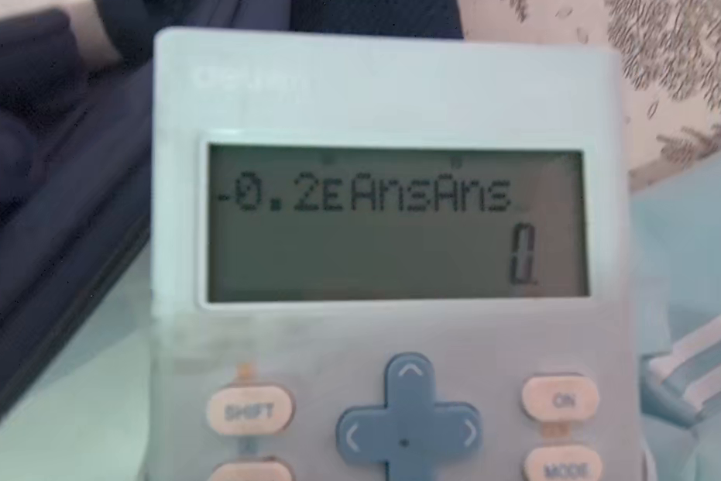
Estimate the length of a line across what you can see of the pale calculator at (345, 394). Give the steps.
Physical size ≈ 6.8 cm
Opposite edges: (152, 394), (638, 394)
Apparent size = 638 - 152 = 486 px
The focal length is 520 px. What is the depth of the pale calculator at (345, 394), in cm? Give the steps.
Distance = focal length · physical size / apparent size = 520 · 6.8 / 486 = 7.3 cm
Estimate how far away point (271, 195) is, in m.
0.07
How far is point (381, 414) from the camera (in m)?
0.07
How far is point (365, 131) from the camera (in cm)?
7.7
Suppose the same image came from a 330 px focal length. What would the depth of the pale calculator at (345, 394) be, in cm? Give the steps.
Distance = focal length · physical size / apparent size = 330 · 6.8 / 486 = 4.6 cm
